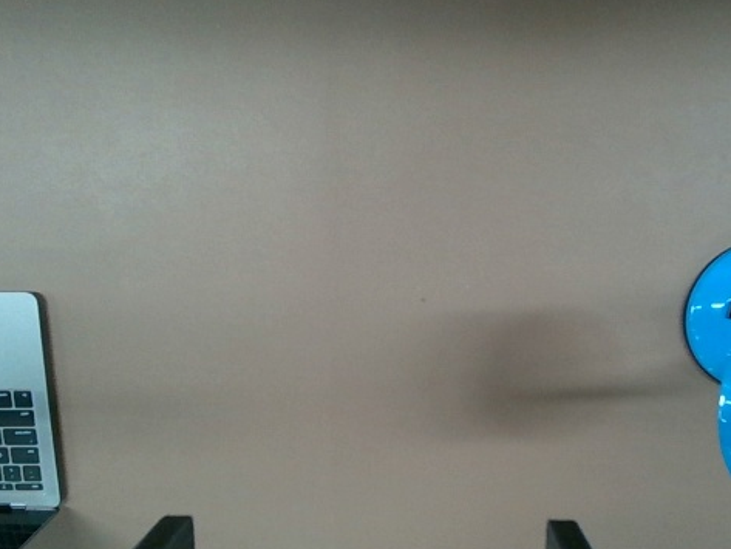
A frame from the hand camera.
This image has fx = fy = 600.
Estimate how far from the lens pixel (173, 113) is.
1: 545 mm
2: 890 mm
1
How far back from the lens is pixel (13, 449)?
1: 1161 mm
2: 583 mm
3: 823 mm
2
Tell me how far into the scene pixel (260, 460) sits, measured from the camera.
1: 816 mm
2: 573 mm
2
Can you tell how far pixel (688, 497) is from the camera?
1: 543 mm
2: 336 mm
1
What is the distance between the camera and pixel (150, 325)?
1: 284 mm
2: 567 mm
2
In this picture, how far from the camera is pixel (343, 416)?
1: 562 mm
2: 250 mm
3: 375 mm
1
